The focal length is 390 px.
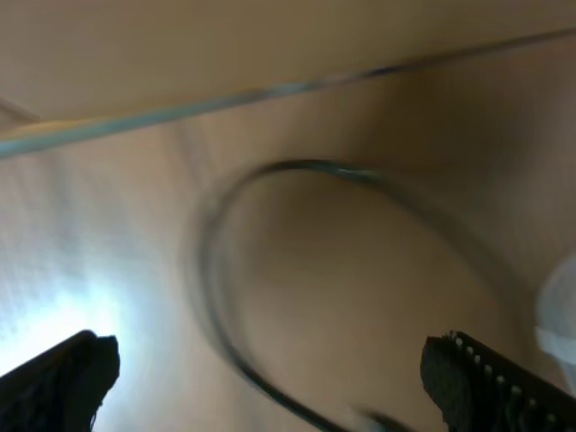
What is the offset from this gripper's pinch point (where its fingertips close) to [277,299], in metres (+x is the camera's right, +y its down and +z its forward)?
(-0.001, 0.013, 0.126)

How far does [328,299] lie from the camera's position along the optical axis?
227 millimetres

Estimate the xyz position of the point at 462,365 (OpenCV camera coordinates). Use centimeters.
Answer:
(3.8, 3.3, 8.7)

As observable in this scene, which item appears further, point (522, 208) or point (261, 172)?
point (522, 208)

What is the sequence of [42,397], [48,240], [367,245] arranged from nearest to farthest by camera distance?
1. [42,397]
2. [48,240]
3. [367,245]

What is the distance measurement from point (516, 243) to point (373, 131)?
116 millimetres

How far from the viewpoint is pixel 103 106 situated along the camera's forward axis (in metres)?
0.200

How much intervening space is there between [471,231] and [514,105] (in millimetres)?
85

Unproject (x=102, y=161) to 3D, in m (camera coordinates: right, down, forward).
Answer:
(-0.099, -0.029, 0.204)

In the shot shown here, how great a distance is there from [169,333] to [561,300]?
24.5cm

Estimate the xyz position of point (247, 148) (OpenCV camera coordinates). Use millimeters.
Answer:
(-23, -38, 218)

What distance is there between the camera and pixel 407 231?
0.774ft

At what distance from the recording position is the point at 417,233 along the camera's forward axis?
0.237 m

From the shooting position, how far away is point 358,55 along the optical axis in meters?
0.220

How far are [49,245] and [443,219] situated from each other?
22.4cm

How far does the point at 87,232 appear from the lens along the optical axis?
7.97 inches

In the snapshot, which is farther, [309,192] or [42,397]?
[309,192]

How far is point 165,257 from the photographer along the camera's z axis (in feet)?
0.689

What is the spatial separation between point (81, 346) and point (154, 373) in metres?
0.140

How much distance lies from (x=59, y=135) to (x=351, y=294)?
183mm

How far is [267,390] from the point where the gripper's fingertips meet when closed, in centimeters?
14.1

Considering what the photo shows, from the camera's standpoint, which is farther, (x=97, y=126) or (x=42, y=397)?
(x=97, y=126)

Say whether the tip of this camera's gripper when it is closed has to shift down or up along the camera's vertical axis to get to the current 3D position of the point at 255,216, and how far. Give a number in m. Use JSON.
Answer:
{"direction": "up", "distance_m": 0.034}

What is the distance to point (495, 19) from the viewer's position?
230mm

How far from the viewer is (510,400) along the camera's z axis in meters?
0.071

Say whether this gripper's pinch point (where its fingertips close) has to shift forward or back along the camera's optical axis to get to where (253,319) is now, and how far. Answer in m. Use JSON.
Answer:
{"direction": "forward", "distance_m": 0.124}

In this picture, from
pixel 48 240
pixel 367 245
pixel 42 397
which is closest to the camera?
pixel 42 397
